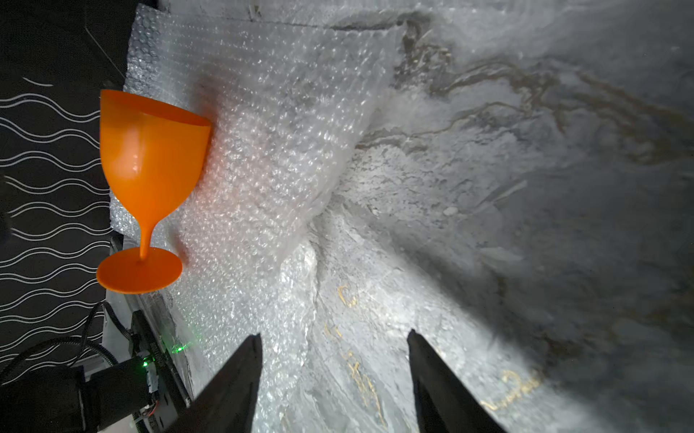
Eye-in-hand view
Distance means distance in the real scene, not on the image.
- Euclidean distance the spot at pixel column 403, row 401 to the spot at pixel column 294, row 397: 9.1 cm.
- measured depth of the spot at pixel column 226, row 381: 7.1 cm.
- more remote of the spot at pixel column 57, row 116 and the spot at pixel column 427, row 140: The spot at pixel column 57, row 116.
